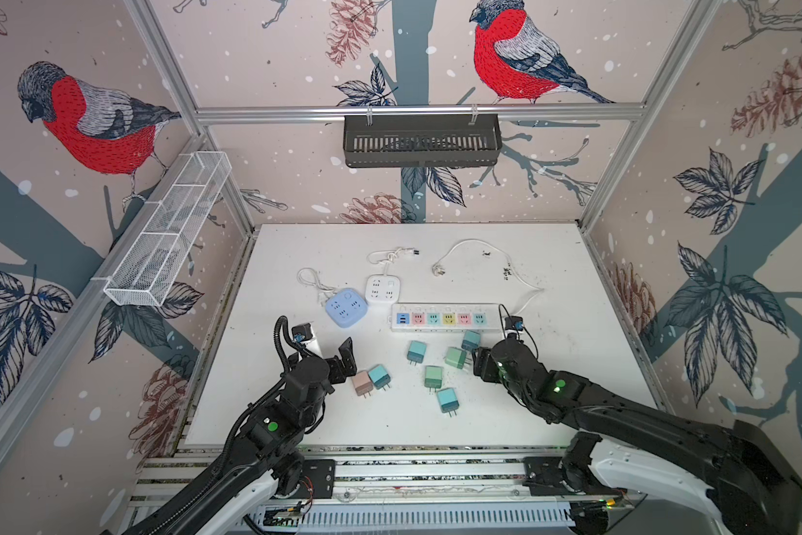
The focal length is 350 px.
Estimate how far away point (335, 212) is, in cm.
124.4
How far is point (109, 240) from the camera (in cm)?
70.9
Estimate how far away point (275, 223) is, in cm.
126.3
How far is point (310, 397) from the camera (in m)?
0.604
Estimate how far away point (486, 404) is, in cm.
84.3
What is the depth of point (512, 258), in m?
1.132
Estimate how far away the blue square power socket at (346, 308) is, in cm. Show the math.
Actual span ≈ 10.4 cm
Endpoints: (333, 321), (359, 295)
Span in the image = √((359 − 333)² + (321 − 295)²) = 37 px
Depth = focal length × actual span / span in the image = 350 × 10.4 / 37 = 98.4 cm
